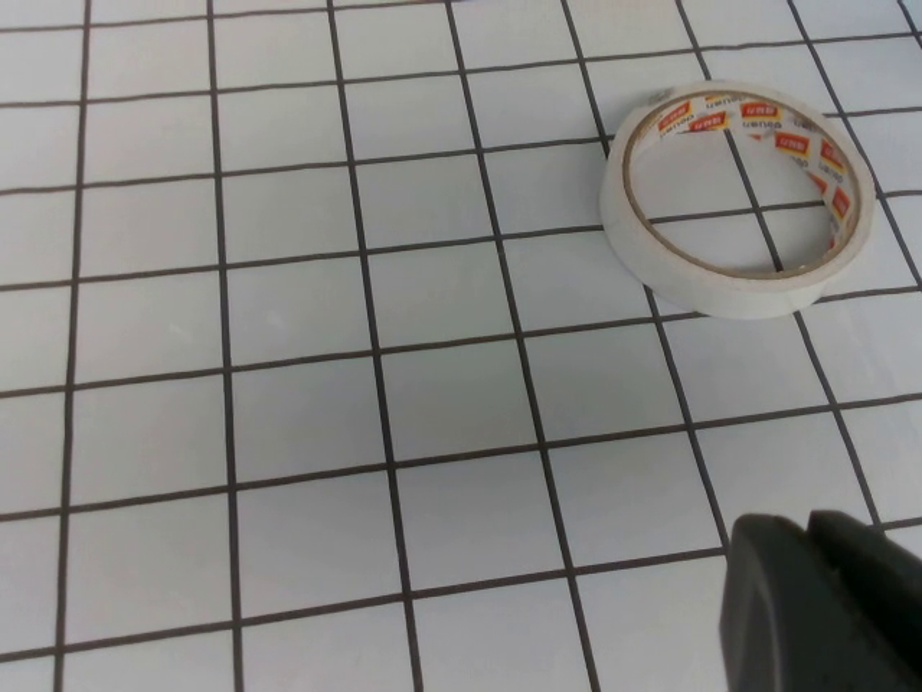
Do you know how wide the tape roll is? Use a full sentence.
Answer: The true width of the tape roll is 9.8 centimetres.
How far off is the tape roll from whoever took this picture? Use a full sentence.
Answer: The tape roll appears at a camera distance of 36.0 centimetres.
